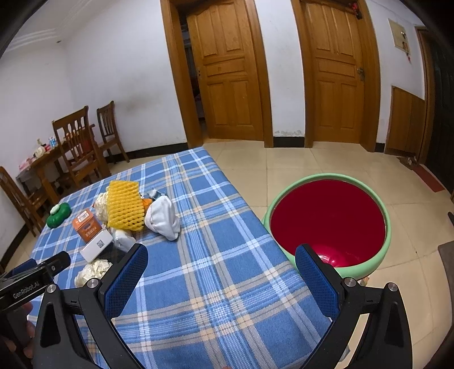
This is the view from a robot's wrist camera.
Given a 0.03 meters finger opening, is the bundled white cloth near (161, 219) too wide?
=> Yep.
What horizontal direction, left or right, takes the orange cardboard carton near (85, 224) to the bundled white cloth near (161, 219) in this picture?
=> Right.
